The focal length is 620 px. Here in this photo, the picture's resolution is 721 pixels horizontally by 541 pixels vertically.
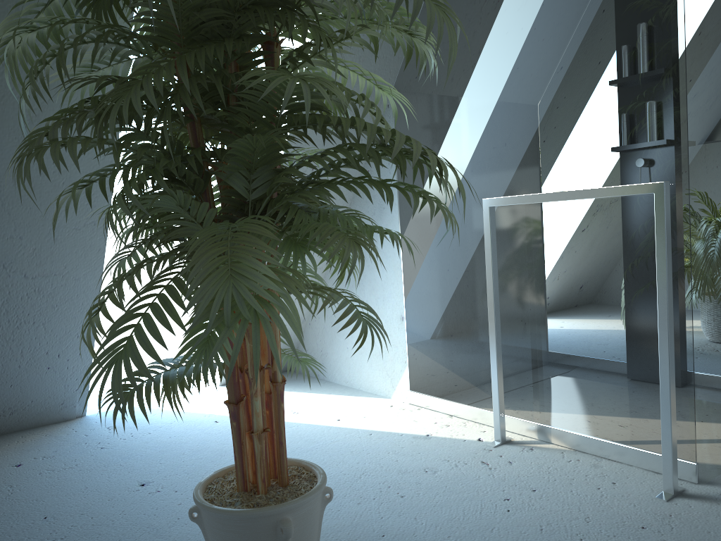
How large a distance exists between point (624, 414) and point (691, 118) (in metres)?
1.44

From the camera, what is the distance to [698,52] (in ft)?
8.59

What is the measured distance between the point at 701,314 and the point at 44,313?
2716 mm

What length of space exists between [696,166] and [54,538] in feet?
8.96

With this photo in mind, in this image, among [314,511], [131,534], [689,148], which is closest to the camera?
[314,511]

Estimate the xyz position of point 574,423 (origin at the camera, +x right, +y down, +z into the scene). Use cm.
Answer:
(72, 51, 209)

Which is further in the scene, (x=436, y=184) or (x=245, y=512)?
(x=436, y=184)

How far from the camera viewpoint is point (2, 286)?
2246mm

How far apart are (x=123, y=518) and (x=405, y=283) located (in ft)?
4.66

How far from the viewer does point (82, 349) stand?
8.64ft

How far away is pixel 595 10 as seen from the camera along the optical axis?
1.89 meters

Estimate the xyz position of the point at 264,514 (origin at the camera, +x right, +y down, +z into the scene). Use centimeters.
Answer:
(-19, 47, 121)

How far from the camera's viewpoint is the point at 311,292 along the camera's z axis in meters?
1.28

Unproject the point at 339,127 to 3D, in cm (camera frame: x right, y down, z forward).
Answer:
(-4, -28, 121)

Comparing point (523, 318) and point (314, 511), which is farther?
point (523, 318)

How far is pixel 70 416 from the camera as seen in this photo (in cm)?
283

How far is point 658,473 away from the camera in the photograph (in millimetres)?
1869

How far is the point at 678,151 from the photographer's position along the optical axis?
5.70ft

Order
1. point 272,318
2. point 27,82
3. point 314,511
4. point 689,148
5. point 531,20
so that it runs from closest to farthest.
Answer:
1. point 272,318
2. point 27,82
3. point 314,511
4. point 531,20
5. point 689,148

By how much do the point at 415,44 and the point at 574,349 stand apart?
44.8 inches

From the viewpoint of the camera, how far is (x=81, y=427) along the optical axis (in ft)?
8.89

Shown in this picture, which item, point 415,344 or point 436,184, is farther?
point 415,344

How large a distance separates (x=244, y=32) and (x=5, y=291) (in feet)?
5.18
